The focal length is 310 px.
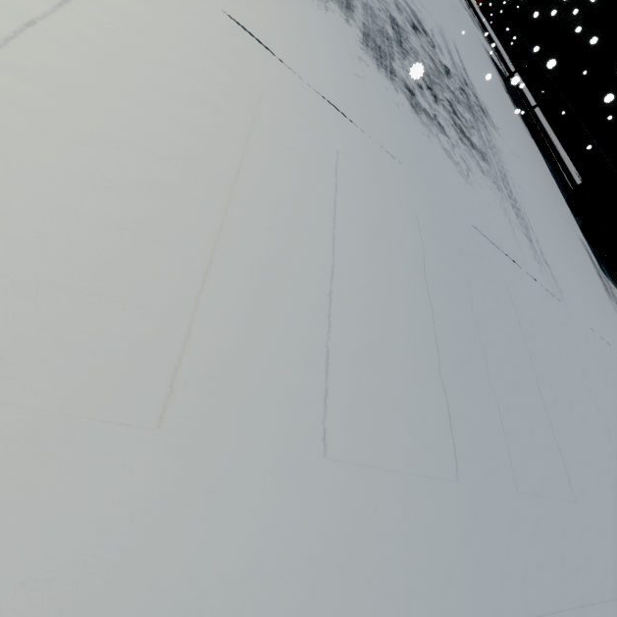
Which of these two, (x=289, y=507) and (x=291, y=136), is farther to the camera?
(x=291, y=136)

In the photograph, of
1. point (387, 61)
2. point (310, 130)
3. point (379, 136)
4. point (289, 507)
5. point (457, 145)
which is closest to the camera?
point (289, 507)

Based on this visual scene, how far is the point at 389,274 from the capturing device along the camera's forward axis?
6.18 ft

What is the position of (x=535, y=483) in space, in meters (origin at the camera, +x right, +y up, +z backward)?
(1.40, -1.08, -1.94)

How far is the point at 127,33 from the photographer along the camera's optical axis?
139 centimetres

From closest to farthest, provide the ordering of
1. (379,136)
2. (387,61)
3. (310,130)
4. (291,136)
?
(291,136)
(310,130)
(379,136)
(387,61)

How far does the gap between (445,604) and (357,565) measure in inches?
18.0

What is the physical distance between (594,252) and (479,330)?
1017 centimetres

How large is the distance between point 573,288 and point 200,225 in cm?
613

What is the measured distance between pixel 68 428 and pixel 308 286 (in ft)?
3.20

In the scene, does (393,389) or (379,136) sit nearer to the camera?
(393,389)

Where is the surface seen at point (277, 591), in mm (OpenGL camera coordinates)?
(-88, -793, -874)

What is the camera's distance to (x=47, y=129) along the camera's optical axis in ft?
3.30

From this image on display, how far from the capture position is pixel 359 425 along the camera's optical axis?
1284mm

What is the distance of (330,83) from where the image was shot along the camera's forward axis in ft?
8.22

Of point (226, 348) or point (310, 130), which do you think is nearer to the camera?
point (226, 348)

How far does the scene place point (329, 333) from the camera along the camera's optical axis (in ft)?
4.57

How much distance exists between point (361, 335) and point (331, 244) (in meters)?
0.51

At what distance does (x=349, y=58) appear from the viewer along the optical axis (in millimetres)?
3010

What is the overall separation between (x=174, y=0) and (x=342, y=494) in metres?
2.55

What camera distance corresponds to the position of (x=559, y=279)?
15.7ft

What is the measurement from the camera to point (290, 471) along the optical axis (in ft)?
3.37

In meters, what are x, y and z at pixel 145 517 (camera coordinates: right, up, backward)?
(-0.40, -0.51, -0.76)
